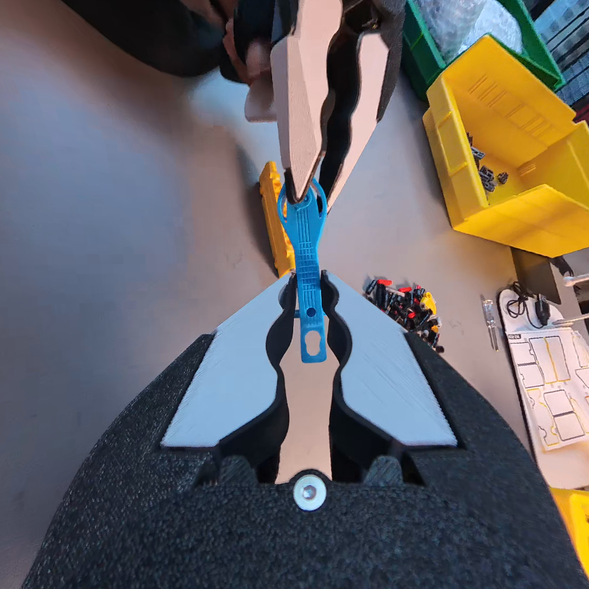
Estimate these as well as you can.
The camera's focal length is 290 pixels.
[INFO] estimated depth of the surface at (x=587, y=150) (cm): 44
[INFO] the surface at (x=275, y=427) vs the surface at (x=159, y=88) nearer: surface at (x=275, y=427)
[INFO] the surface at (x=159, y=88) to the surface at (x=552, y=400) straight line (cm): 49
